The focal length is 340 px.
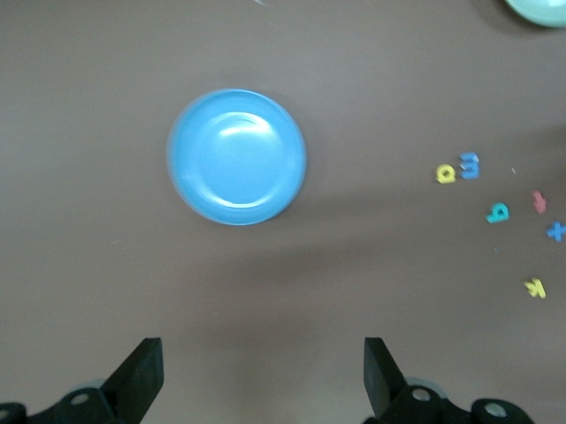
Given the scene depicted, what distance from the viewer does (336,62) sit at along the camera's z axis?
49.2 centimetres

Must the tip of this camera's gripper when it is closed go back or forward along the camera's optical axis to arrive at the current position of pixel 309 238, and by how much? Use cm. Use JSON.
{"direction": "forward", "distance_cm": 38.6}

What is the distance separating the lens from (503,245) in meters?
0.547

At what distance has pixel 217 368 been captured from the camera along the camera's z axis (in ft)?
1.985

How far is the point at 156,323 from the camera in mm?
588

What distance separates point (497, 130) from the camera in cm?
50.9

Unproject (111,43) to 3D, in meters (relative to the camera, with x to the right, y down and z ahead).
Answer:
(-0.252, -0.250, 0.492)

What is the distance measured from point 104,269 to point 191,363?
0.221 m

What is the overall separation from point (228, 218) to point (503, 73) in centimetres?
45.6

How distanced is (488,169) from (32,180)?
0.713m

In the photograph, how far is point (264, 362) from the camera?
0.600 metres

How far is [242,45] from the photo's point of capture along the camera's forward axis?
490 mm

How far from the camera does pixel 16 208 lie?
21.58 inches

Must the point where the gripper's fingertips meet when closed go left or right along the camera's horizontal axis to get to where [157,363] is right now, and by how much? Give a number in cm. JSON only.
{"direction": "left", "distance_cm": 4.4}

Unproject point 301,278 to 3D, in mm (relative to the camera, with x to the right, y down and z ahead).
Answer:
(25, 104, 565)

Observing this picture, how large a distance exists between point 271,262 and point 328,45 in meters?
0.339

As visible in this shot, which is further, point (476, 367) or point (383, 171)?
point (476, 367)

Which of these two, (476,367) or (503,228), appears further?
(476,367)

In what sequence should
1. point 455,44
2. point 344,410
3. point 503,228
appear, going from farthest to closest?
point 344,410 → point 503,228 → point 455,44

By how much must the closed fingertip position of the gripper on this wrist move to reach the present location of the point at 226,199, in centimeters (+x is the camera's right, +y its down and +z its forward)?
(-8.1, -8.8, 36.6)

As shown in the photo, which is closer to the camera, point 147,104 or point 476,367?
point 147,104

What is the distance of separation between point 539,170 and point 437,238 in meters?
0.184

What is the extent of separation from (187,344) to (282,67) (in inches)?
18.99

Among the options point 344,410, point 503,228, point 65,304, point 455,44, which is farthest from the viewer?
point 344,410

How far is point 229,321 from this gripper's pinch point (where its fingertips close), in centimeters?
44.5

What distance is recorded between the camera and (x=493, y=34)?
48.1cm

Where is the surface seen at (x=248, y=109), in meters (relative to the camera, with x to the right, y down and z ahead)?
(-0.055, -0.154, 0.497)
